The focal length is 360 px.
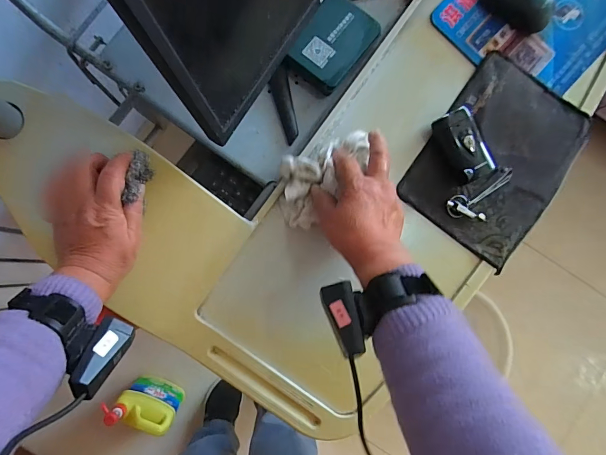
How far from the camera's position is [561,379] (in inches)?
46.93

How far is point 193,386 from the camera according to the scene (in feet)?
3.387

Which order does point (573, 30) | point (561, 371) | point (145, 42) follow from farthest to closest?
point (561, 371)
point (573, 30)
point (145, 42)

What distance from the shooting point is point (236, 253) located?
1.467ft

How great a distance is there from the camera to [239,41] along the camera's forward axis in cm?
57.4

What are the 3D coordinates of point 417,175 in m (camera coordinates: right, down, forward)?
(0.148, -0.068, 0.499)

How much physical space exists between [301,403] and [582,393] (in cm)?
119.3

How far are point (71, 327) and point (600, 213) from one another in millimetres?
1584

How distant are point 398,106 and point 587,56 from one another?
271mm

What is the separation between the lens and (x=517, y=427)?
0.808 feet

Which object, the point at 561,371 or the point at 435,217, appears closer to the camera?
the point at 435,217

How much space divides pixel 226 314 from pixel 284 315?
0.245 ft

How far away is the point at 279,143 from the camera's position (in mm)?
505

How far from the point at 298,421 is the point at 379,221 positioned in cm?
26.9

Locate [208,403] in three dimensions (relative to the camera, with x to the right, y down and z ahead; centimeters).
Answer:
(-27.9, 51.5, 102.2)

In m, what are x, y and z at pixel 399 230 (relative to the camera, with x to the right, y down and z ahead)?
(0.103, 0.004, 0.405)

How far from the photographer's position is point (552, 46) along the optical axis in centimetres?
53.7

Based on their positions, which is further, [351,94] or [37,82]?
[37,82]

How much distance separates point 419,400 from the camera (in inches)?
10.98

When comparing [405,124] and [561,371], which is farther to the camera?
[561,371]

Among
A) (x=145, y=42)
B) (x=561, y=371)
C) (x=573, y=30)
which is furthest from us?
(x=561, y=371)

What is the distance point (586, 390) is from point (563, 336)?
0.610ft

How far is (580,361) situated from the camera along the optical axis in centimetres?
122.0
